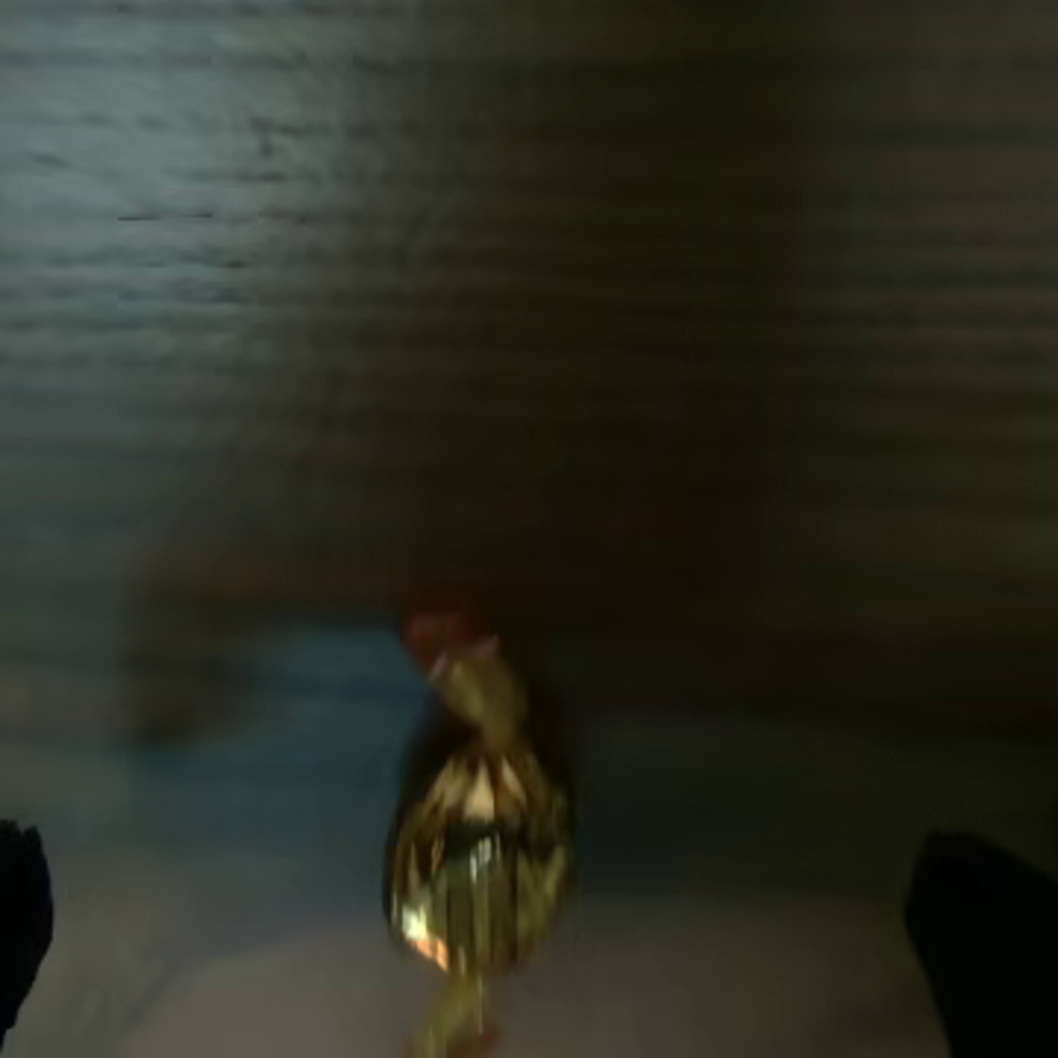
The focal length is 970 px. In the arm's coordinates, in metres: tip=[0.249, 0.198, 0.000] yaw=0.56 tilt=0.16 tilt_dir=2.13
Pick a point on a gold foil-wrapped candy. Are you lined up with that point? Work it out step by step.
Gold foil-wrapped candy: pixel (471, 833)
Going straight down, the gripper lands at: (492, 792)
Gap right in the image ≈ -0.002 m
Gap up in the image ≈ -0.005 m
Image right, in the arm's axes = (cos(yaw), sin(yaw)) = (cos(0.56), sin(0.56)) = (0.847, 0.531)
Image up, in the arm's axes = (-sin(yaw), cos(yaw)) = (-0.531, 0.847)
Move = gap right × image right + gap up × image up = -0.002 × (0.847, 0.531) + (-0.005) × (-0.531, 0.847) = (0.001, -0.005) m
Goal = tip + move = (0.249, 0.198) + (0.001, -0.005) = (0.250, 0.193) m
Distance to move = √(0.001² + (-0.005)²) = 0.005 m
Lined up (within 0.02 m)? 0.005 < 0.02, so yes
